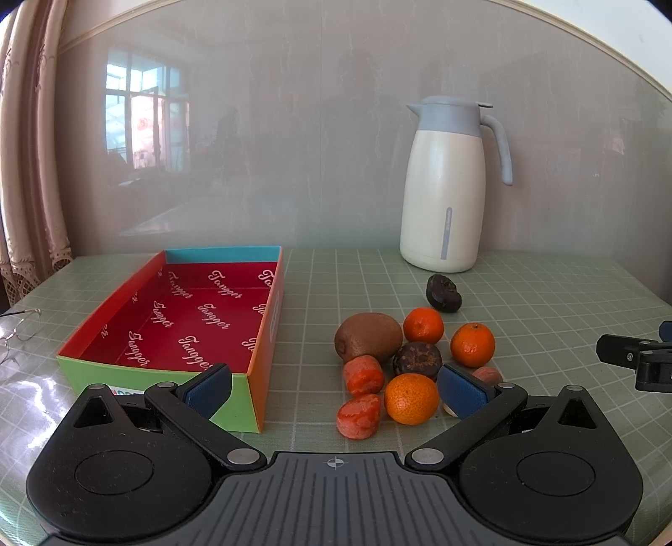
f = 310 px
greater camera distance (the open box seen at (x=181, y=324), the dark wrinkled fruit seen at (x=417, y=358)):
open box
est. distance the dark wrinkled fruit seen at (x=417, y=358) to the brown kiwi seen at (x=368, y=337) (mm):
44
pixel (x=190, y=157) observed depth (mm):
507
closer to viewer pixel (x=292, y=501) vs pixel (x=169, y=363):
pixel (x=292, y=501)
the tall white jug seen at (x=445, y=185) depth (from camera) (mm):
409
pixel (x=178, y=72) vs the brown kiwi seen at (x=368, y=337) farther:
pixel (x=178, y=72)
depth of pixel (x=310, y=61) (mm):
438
